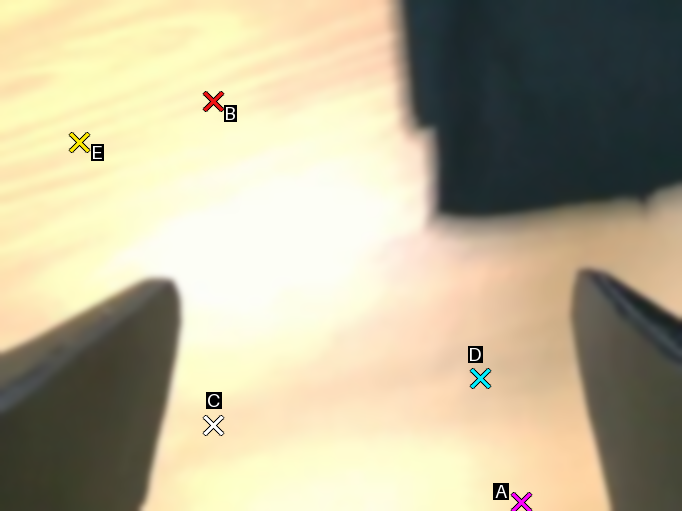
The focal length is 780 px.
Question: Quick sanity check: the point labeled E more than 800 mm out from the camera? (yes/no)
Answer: no

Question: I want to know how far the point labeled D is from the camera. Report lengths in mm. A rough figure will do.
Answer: 292 mm

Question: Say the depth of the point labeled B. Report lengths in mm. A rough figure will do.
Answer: 317 mm

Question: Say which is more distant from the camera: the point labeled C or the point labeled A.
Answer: the point labeled C

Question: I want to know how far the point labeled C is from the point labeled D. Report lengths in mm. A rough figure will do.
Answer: 117 mm

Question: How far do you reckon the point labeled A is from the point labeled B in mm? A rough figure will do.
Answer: 197 mm

